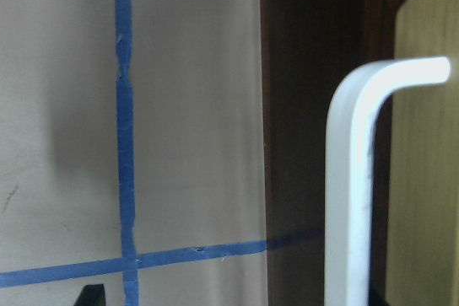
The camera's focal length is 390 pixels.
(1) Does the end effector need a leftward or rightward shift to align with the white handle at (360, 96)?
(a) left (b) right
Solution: (b) right
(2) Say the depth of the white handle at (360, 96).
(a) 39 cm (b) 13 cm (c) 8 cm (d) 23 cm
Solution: (b) 13 cm
